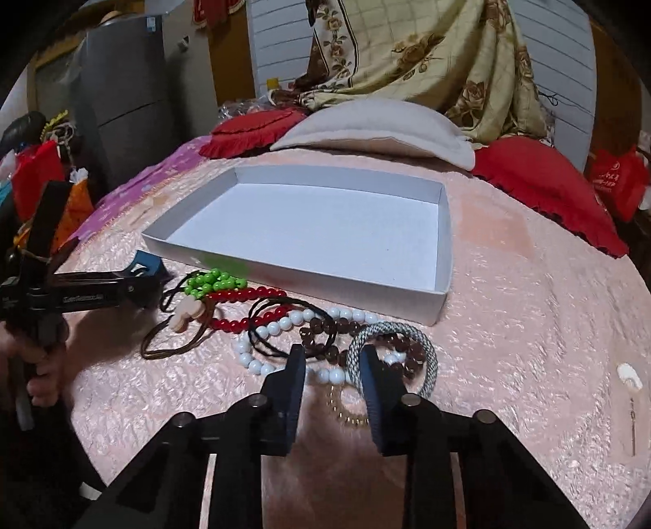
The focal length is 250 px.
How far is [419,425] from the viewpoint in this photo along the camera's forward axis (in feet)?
0.21

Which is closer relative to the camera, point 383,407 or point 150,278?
point 383,407

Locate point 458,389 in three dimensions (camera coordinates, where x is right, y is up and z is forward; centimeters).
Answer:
(8.3, -6.4, 13.5)

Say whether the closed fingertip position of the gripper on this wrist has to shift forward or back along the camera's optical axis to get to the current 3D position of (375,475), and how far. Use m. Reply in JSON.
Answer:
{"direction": "back", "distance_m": 0.023}

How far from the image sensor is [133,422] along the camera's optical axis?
12.1cm

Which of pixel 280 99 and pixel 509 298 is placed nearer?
pixel 509 298

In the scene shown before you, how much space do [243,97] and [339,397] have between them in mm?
1621

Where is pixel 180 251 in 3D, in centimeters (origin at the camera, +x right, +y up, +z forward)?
(-14.9, 3.8, 22.3)

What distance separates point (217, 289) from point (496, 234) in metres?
0.31

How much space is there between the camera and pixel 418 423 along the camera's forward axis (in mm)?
64

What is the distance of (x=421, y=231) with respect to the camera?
0.26m

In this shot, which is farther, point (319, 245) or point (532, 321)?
point (319, 245)

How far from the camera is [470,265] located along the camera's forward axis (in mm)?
213

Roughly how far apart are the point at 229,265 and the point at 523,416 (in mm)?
254

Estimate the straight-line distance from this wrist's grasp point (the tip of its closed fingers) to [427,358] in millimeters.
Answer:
63

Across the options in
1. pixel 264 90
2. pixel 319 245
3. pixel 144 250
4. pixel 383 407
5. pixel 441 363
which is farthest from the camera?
pixel 264 90

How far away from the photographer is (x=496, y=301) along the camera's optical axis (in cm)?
18.1

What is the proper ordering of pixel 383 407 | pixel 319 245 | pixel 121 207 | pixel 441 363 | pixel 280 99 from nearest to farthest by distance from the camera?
pixel 383 407, pixel 441 363, pixel 319 245, pixel 121 207, pixel 280 99

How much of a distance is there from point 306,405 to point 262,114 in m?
0.71

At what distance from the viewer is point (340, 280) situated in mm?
169

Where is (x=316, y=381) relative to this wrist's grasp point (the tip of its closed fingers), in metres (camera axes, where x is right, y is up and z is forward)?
(-0.008, -0.021, 0.020)

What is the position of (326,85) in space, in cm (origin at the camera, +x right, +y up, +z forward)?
(-0.5, 88.5, 82.7)

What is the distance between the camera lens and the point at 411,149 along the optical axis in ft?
1.27

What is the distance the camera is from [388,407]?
7.6 centimetres

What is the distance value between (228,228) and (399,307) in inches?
8.74

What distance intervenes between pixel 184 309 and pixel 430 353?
0.19 m

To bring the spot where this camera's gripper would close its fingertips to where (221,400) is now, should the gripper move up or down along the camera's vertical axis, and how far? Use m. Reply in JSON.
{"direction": "down", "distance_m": 0.035}
